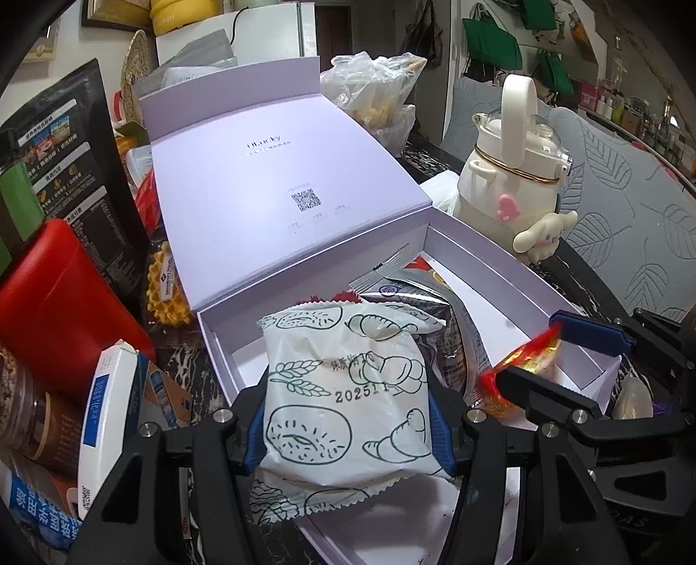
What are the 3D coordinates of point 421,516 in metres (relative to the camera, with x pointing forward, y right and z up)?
(0.115, 0.045, -0.134)

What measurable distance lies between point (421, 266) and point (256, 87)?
0.909ft

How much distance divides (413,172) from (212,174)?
34.8cm

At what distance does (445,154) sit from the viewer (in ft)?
1.656

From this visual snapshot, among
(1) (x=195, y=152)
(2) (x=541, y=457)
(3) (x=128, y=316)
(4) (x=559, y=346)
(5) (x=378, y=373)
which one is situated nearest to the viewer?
(2) (x=541, y=457)

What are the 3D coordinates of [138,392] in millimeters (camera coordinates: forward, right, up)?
(109, -117, -56)

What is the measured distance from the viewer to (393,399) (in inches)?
3.24

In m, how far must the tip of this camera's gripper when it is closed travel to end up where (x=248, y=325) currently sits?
0.093

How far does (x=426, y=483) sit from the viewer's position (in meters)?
0.130

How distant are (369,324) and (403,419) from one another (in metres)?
0.038

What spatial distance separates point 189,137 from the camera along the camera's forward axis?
208mm

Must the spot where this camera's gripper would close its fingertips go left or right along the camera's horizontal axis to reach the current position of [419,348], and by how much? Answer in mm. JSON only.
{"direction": "right", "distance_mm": 32}

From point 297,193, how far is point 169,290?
0.445ft

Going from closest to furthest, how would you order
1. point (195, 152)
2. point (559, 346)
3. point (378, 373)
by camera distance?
point (378, 373) → point (559, 346) → point (195, 152)

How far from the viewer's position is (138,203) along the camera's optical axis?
22.6cm

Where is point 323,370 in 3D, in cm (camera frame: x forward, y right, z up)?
(8.5, -0.8, -2.5)

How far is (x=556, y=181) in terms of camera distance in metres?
0.152

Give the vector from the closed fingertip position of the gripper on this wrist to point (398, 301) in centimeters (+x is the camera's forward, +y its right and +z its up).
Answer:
(2.8, 3.1, 3.0)

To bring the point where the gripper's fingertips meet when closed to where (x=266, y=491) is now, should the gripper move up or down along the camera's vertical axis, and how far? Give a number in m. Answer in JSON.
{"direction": "down", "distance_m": 0.034}

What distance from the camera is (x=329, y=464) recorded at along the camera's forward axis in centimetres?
6.7

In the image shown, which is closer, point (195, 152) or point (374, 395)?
point (374, 395)

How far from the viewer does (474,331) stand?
0.519 ft

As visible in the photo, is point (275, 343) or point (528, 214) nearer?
point (275, 343)

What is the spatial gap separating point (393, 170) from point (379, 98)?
0.157 meters

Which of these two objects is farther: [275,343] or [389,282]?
[389,282]

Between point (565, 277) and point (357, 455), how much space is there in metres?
0.332

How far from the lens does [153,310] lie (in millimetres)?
198
